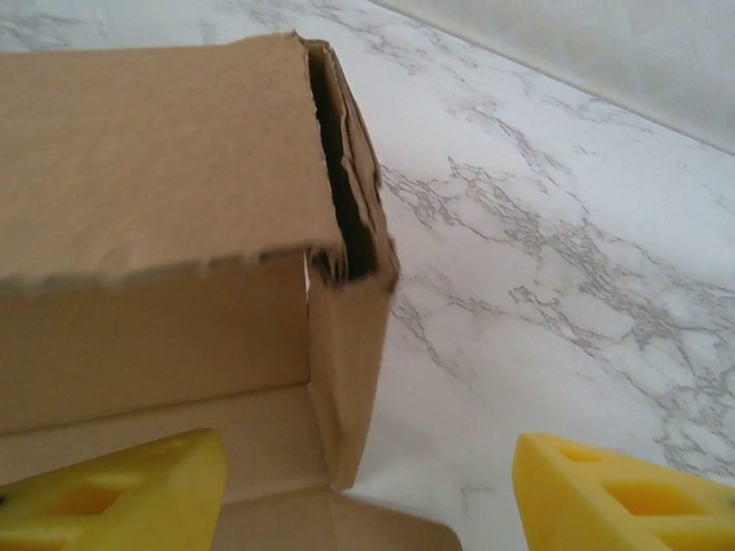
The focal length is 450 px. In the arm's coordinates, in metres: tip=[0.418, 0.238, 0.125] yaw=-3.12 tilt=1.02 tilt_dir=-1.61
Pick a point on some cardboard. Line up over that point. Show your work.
Cardboard: pixel (177, 180)
Spot straight below the gripper: (344, 513)
Gap right in the image ≈ -0.030 m
Gap up in the image ≈ 0.020 m
Image right, in the arm's axes = (cos(yaw), sin(yaw)) = (cos(-3.12), sin(-3.12)) = (-1.000, -0.022)
Image up, in the arm's axes = (-sin(yaw), cos(yaw)) = (0.022, -1.000)
Move = gap right × image right + gap up × image up = -0.030 × (-1.000, -0.022) + 0.020 × (0.022, -1.000) = (0.030, -0.019) m
Target = tip + move = (0.418, 0.238) + (0.030, -0.019) = (0.448, 0.219) m
Distance to move = √(0.030² + (-0.019)²) = 0.036 m
Lined up already (within 0.02 m)? 0.036 ≥ 0.02, so no
